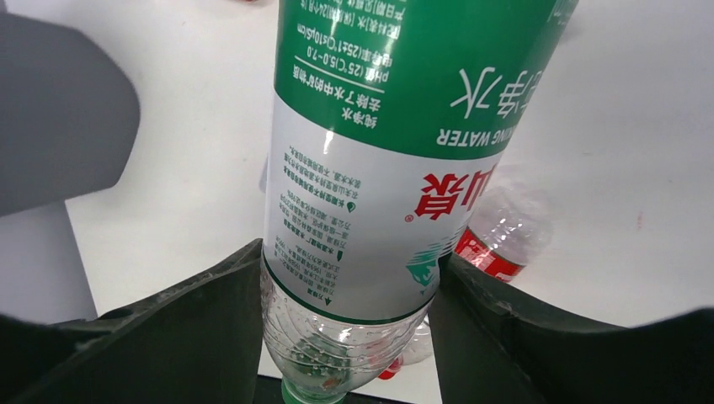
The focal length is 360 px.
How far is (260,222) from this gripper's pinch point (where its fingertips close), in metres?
0.323

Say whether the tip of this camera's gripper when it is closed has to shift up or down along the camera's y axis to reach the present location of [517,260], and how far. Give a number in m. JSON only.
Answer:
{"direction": "down", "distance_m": 0.028}

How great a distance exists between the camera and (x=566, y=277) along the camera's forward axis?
32.0cm

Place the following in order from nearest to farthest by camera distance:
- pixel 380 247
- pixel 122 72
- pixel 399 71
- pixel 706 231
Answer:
pixel 399 71, pixel 380 247, pixel 706 231, pixel 122 72

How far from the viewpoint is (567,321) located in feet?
0.222

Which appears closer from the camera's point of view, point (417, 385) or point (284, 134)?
point (284, 134)

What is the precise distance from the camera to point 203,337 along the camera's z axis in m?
0.079

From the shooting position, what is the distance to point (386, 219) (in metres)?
0.086

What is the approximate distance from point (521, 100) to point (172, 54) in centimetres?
48.2

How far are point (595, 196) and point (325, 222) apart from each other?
292 millimetres

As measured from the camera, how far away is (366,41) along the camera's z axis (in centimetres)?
6.6

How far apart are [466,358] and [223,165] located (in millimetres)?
419

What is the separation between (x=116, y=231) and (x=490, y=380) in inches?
25.59

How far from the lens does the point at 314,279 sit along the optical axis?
100mm

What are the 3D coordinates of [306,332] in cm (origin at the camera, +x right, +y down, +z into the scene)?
(-1.5, 4.2, 11.4)

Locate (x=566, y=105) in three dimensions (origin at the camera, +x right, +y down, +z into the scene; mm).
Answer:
(171, -77, 291)

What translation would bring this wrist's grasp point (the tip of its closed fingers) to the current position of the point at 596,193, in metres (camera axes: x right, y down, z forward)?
(0.202, -0.024, 0.147)

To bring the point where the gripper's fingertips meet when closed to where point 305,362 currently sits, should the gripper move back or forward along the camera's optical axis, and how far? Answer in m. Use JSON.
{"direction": "back", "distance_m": 0.025}

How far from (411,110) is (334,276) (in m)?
0.049

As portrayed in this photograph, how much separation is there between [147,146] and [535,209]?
0.493 meters

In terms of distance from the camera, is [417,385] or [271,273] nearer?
[271,273]

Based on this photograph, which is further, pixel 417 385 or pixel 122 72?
pixel 122 72

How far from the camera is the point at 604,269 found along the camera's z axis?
0.306 m

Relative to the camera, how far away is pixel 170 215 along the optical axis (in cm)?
51.8

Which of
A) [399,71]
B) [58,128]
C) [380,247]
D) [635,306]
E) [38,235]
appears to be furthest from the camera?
[38,235]

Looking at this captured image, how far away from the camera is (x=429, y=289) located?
4.33 inches

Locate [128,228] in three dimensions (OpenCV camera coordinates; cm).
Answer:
(-35.4, 4.4, 56.5)
